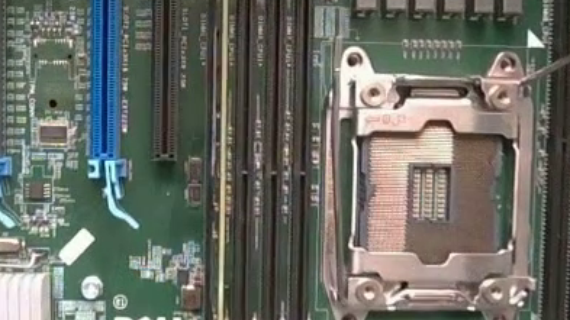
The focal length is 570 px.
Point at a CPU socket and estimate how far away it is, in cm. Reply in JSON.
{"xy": [427, 233], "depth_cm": 20.5}
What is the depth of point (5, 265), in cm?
20.4
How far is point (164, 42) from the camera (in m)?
0.20
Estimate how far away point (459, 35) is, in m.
0.21
